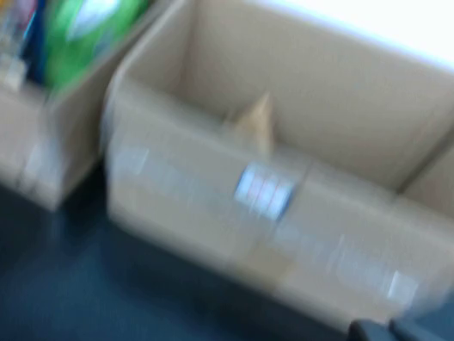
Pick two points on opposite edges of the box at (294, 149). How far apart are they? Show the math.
True span ~ 23.9 cm
Endpoints: (242, 283), (341, 32)
Span in pixels = sqrt((341 - 242)**2 + (283 - 32)**2) = 270 px
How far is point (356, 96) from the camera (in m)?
0.482
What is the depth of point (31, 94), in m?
0.412
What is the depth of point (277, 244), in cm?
41.5
